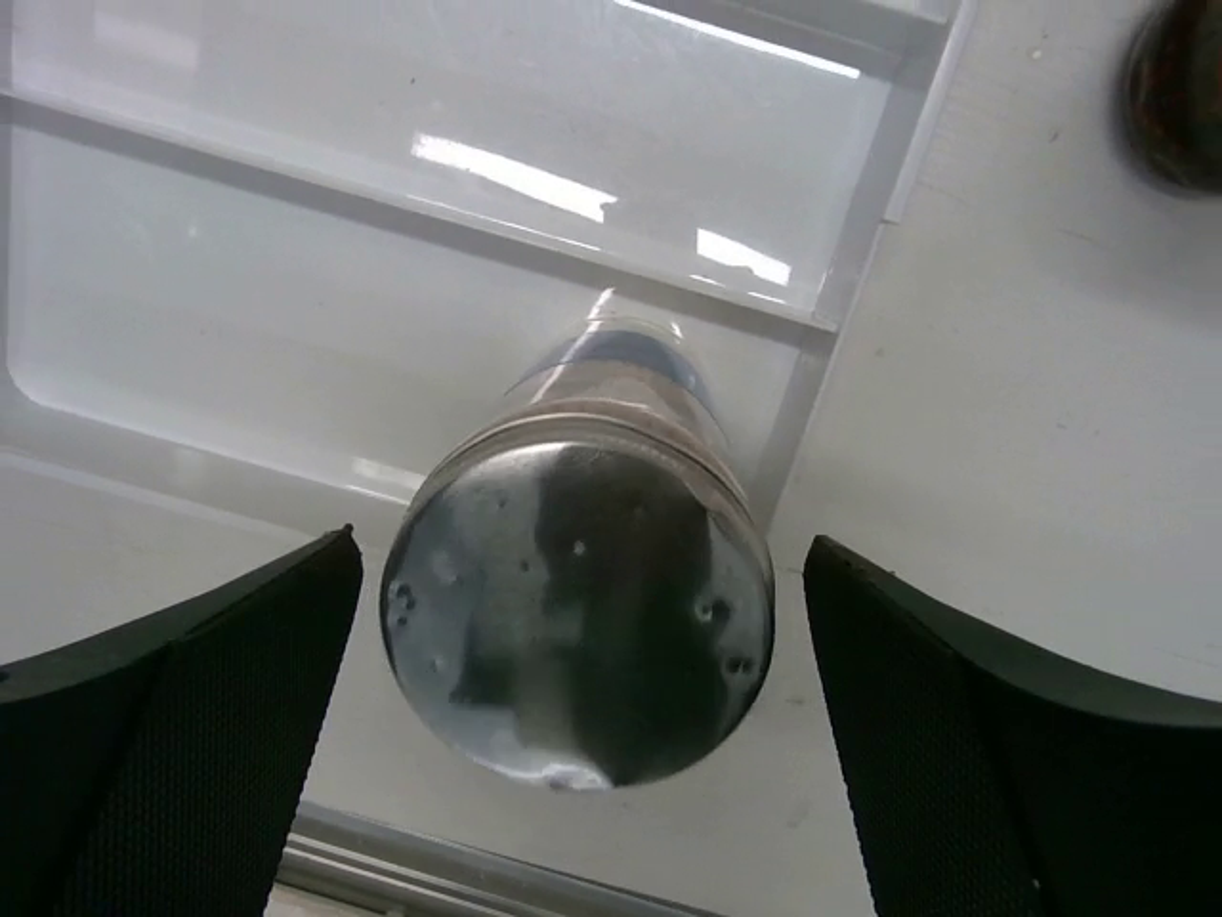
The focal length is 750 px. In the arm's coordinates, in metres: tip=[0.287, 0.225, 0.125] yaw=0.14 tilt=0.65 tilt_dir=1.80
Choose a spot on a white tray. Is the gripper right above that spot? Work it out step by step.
White tray: pixel (302, 224)
Spot straight below the gripper: (580, 553)
Gap right in the picture ≈ -0.100 m
Gap up in the picture ≈ 0.071 m
Picture right, in the arm's axes = (cos(yaw), sin(yaw)) = (cos(0.14), sin(0.14)) = (0.990, 0.140)
Picture up, in the arm's axes = (-sin(yaw), cos(yaw)) = (-0.140, 0.990)
Move = gap right · picture right + gap up · picture up = -0.100 · (0.990, 0.140) + 0.071 · (-0.140, 0.990) = (-0.109, 0.056) m
Goal = tip + move = (0.287, 0.225) + (-0.109, 0.056) = (0.178, 0.281) m
Distance to move = √((-0.109)² + 0.056²) = 0.123 m
Lined up (within 0.02 m)? 0.123 ≥ 0.02, so no
